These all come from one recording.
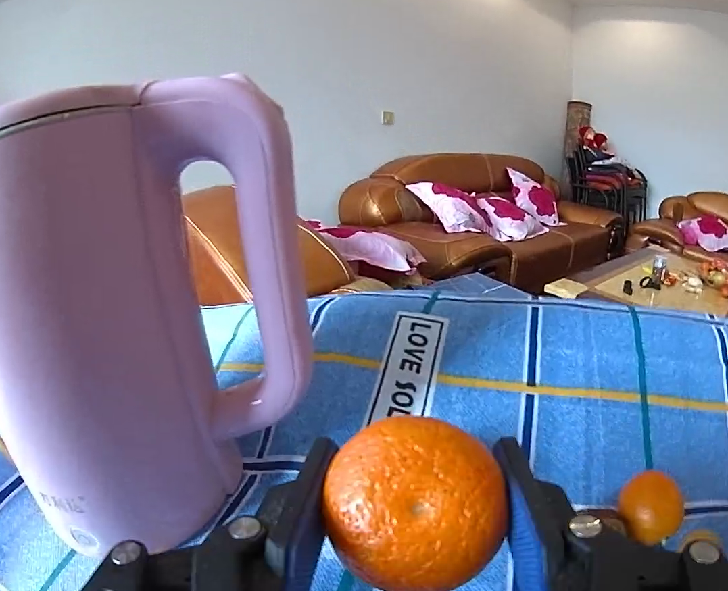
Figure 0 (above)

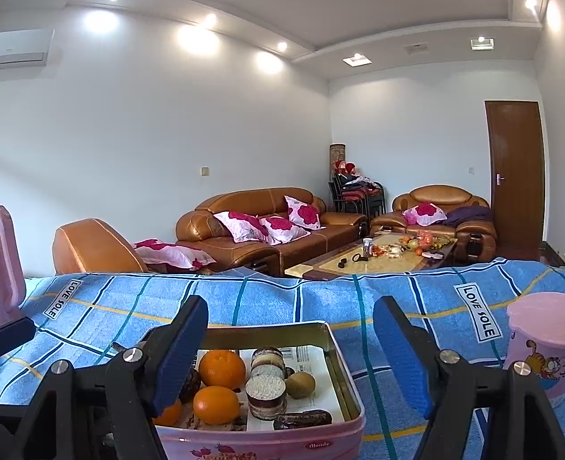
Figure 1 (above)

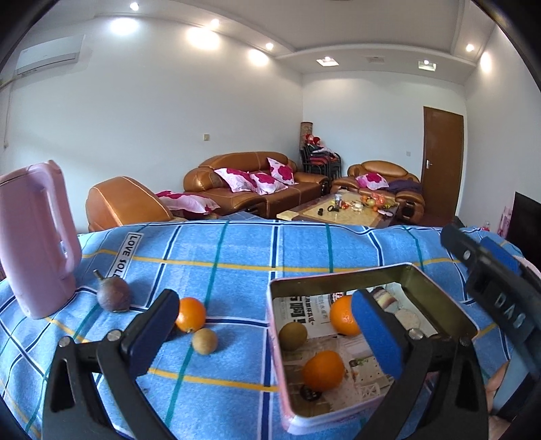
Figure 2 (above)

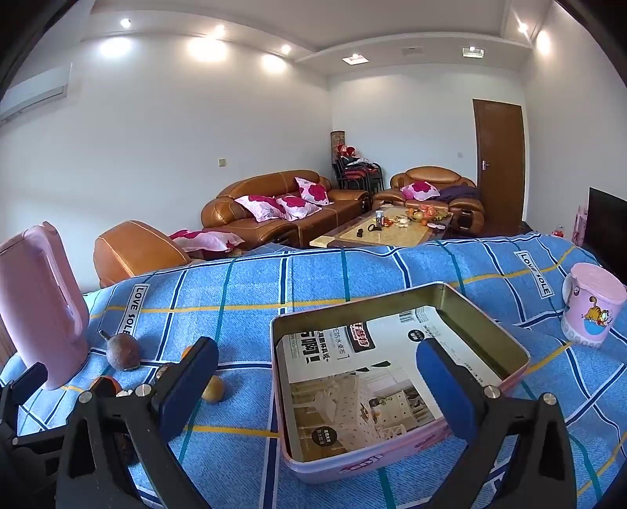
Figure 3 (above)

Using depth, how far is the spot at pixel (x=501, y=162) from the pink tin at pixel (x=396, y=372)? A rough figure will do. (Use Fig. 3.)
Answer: 167 inches
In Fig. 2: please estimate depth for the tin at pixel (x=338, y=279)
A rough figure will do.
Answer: 9 inches
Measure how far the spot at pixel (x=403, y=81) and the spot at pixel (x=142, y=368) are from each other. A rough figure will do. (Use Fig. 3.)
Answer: 184 inches
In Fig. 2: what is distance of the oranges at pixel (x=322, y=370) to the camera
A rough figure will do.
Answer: 5 inches
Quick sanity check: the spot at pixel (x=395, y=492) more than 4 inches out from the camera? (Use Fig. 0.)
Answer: no
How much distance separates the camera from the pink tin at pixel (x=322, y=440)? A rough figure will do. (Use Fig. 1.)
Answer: 5 inches
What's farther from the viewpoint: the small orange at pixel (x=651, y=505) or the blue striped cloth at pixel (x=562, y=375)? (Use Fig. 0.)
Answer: the blue striped cloth
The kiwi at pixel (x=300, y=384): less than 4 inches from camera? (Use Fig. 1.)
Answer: no
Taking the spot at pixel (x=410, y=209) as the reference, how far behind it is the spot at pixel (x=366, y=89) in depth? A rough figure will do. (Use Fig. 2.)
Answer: 25 inches
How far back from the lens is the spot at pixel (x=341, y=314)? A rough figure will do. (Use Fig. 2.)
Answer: 7 inches
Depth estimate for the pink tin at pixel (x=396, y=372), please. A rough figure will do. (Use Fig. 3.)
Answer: 8 inches
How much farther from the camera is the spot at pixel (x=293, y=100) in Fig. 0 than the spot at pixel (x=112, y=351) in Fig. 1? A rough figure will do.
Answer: 72 inches
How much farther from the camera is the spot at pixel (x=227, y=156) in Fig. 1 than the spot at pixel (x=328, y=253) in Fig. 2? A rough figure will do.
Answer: 105 inches
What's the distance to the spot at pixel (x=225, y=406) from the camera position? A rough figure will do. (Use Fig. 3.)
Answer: 7 inches
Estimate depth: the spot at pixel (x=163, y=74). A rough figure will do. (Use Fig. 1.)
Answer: 88 inches
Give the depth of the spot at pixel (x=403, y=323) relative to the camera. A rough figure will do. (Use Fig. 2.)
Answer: 6 inches
